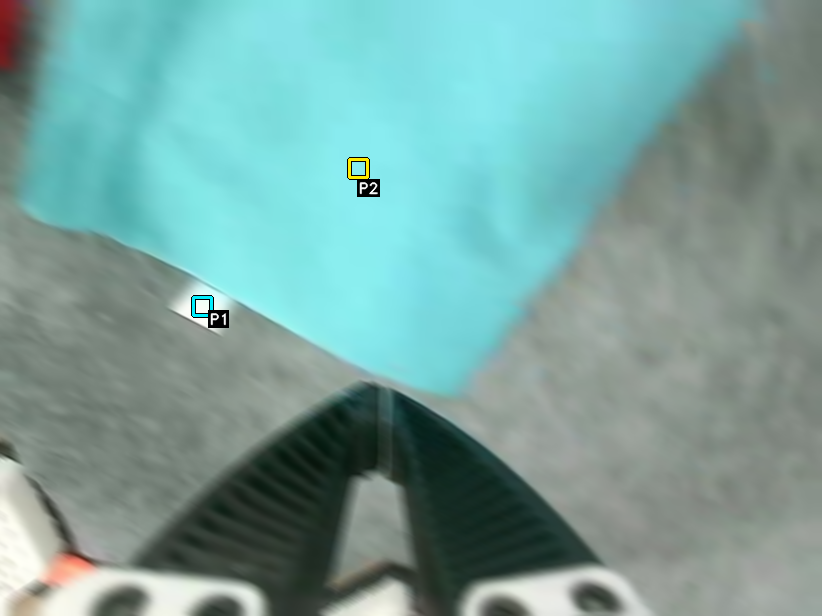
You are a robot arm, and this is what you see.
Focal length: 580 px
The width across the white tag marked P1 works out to 1.8cm.
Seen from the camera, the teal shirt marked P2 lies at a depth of 19.3cm.
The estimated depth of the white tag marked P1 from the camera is 21.4cm.
